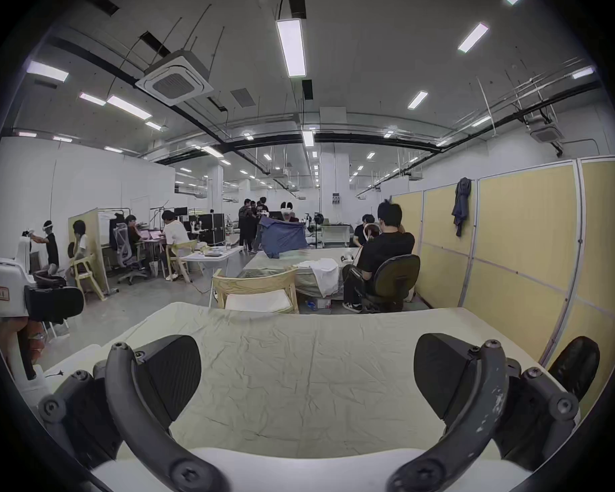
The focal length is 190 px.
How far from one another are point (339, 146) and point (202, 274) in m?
5.93

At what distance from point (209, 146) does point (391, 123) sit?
6.90 meters

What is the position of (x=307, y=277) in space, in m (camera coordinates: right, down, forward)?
(0.003, 0.334, 2.006)

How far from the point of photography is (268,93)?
4810 millimetres

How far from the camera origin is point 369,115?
615.6cm

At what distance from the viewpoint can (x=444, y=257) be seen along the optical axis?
1.62 metres

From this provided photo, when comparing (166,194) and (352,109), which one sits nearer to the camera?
(166,194)

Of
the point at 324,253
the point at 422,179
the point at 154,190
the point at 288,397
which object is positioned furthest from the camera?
the point at 422,179

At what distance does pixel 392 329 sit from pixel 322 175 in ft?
20.46

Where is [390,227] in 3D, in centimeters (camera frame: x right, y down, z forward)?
(66.5, -14.5, 142.5)

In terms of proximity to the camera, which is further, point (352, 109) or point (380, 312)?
point (352, 109)

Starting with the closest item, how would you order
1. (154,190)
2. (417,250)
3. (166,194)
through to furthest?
(417,250), (154,190), (166,194)

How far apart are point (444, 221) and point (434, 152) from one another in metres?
6.17

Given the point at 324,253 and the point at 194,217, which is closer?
the point at 324,253

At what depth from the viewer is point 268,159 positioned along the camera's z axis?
7.84m

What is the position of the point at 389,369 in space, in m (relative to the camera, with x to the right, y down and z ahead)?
(0.306, 0.463, 0.572)

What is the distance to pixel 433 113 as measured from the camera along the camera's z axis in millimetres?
5123

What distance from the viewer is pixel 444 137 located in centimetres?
556.2

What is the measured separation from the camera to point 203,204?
765.3 cm

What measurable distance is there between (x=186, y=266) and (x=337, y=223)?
4840 mm

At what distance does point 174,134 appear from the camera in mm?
5926

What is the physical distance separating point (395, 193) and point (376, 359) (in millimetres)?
3156

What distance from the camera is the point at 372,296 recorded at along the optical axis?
1.50 meters
